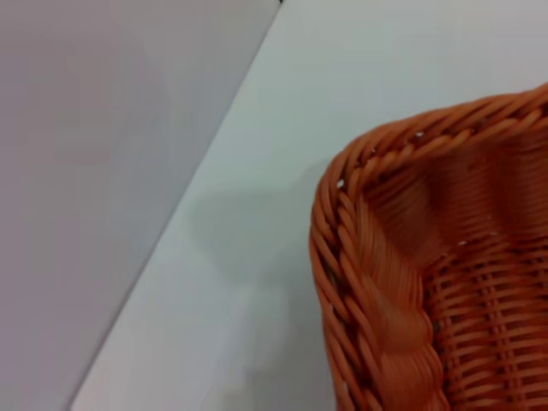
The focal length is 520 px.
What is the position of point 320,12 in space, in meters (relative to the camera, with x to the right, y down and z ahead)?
(0.036, -0.135, 0.361)

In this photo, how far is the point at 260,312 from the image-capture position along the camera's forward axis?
32.6 centimetres

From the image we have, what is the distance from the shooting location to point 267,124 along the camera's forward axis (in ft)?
1.157

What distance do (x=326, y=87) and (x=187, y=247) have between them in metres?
0.141

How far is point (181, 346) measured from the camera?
0.330 metres

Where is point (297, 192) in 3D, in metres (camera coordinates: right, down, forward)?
(0.019, -0.010, 0.336)

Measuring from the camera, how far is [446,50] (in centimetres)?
33.3

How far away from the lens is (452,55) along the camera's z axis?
0.332 m

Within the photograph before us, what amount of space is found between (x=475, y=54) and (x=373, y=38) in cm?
6.4

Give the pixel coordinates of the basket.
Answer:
[402,282]

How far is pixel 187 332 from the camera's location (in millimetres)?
332

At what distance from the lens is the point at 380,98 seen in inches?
13.22

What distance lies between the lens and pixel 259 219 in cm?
33.9

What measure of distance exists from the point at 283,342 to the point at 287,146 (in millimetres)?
125

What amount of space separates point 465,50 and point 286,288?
18.6cm
